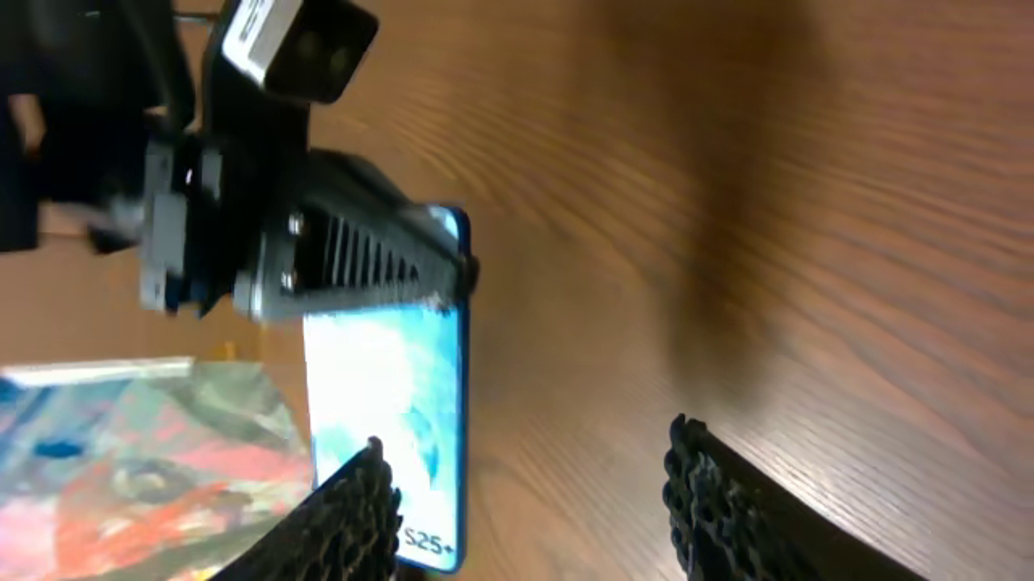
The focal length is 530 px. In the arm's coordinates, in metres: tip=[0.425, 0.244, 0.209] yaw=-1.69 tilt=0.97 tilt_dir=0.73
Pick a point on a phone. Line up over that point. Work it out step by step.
Phone: pixel (385, 354)
Spot straight below the gripper: (860, 412)
Error right in the picture ≈ -0.120 m
Error up in the picture ≈ 0.025 m
Picture right, in the arm's axes = (cos(yaw), sin(yaw)) = (cos(-1.69), sin(-1.69)) = (-0.119, -0.993)
Picture up, in the arm's axes = (-sin(yaw), cos(yaw)) = (0.993, -0.119)
Move = error right * picture right + error up * picture up = -0.120 * (-0.119, -0.993) + 0.025 * (0.993, -0.119) = (0.039, 0.116) m
Goal = tip + move = (0.425, 0.244) + (0.039, 0.116) = (0.464, 0.360) m
Distance to move = sqrt(0.039^2 + 0.116^2) = 0.122 m
Lined up already (within 0.02 m)? 0.122 >= 0.02, so no
